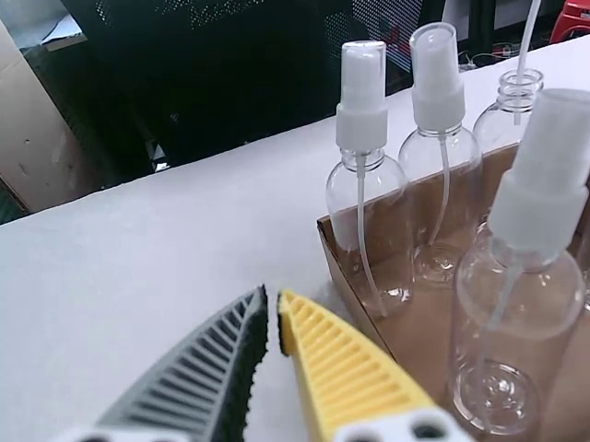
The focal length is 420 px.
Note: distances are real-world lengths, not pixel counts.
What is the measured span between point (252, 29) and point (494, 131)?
1.356ft

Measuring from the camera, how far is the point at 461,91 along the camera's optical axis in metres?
0.18

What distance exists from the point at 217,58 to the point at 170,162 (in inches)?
7.51

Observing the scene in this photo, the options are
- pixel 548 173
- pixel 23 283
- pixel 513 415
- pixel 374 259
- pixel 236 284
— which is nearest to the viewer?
pixel 548 173

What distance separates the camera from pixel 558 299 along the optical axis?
13.8 cm

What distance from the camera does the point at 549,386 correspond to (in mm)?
190

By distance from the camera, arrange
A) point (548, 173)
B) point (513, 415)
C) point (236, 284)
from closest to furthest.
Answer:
1. point (548, 173)
2. point (513, 415)
3. point (236, 284)

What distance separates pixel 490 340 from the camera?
160 millimetres

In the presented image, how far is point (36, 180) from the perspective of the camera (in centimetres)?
107.9

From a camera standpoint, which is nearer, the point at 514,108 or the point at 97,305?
the point at 514,108

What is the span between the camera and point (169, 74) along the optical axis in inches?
22.08

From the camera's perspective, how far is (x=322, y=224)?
9.71 inches

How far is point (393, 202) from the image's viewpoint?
8.47 inches

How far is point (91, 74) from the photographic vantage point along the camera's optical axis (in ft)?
4.84

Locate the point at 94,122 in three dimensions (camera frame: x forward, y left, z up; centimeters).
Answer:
(155.6, 74.8, 36.7)

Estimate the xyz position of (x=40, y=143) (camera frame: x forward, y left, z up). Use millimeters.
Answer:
(1149, 702, 215)

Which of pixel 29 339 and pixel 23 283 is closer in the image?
pixel 29 339

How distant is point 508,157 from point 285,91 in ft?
1.41

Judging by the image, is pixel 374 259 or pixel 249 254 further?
pixel 249 254

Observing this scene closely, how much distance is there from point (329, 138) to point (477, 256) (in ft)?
1.00

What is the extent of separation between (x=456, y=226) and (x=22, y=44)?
1589mm

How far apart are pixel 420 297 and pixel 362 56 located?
5.86 inches

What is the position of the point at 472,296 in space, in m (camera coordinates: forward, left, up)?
(0.153, -0.065, -0.027)
